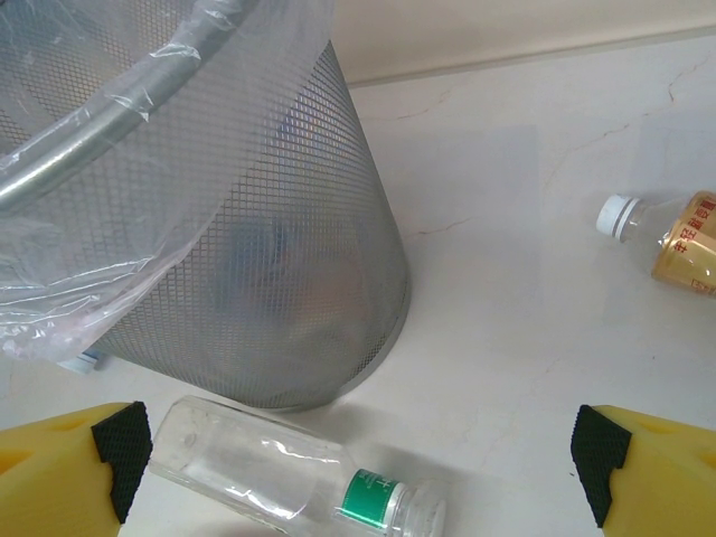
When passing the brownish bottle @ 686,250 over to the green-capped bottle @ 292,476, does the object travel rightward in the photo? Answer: No
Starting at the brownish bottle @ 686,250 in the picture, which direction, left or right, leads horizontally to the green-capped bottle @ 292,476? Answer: Left
